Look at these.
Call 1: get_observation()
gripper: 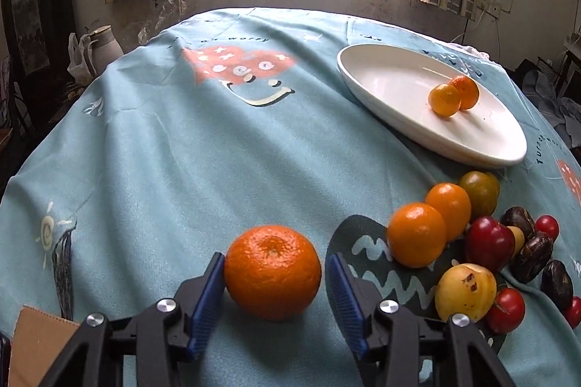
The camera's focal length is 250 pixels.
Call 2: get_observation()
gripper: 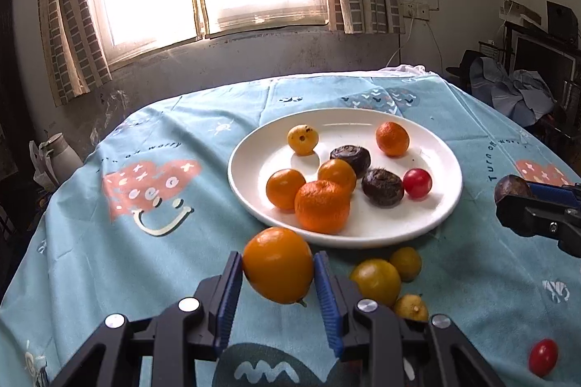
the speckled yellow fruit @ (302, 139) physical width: 38 millimeters
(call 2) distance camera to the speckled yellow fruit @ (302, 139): 303 millimeters
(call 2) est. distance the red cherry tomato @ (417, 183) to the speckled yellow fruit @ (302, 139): 146 millimeters
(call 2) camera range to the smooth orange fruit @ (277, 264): 110 millimeters
